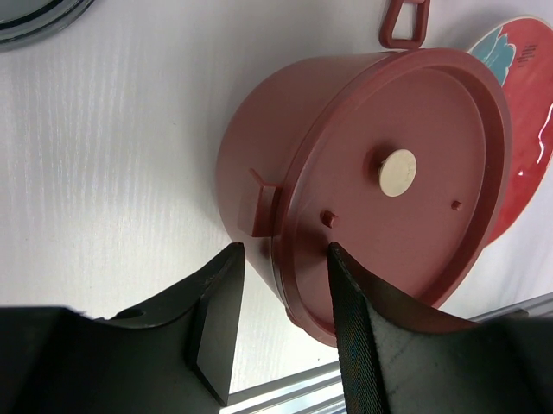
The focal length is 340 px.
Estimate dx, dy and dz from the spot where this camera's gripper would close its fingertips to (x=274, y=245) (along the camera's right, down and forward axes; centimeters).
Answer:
(-0.3, -0.5, -2.2)

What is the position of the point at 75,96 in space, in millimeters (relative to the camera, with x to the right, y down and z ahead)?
(-98, -53, 159)

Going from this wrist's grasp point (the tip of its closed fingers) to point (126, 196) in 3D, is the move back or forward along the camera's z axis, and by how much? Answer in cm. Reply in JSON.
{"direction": "forward", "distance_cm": 3.7}

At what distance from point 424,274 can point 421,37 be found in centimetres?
16.9

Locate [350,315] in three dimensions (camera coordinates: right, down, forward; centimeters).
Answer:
(2.0, 3.1, 9.6)

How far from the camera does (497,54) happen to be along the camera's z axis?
0.271 m

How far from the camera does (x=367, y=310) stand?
0.254 feet

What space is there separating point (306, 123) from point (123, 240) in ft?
0.429

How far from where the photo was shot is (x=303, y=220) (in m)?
0.134

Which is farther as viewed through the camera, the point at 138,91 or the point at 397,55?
the point at 138,91

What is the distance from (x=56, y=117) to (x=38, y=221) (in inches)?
2.10

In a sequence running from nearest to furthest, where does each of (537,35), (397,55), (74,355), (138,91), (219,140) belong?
(74,355), (397,55), (138,91), (219,140), (537,35)

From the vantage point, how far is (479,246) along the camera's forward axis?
0.195m

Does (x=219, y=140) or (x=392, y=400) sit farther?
(x=219, y=140)

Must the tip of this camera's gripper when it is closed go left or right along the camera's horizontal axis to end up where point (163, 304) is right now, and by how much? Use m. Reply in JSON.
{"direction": "left", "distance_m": 0.029}

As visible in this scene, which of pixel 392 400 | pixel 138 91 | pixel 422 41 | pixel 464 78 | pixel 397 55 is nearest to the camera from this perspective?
pixel 392 400

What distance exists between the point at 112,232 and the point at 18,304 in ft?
0.196

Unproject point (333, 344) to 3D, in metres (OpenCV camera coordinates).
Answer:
(0.024, 0.065, 0.158)

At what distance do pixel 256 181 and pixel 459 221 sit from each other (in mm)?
133

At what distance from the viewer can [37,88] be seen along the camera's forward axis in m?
0.151

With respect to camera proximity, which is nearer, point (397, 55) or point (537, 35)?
point (397, 55)

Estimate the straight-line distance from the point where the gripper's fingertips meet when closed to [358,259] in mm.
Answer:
38

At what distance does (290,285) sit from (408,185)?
0.223 feet

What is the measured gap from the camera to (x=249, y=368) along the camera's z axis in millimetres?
279

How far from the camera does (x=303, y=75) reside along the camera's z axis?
158 millimetres

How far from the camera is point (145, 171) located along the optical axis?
0.612ft

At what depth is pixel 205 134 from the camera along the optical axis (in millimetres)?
196
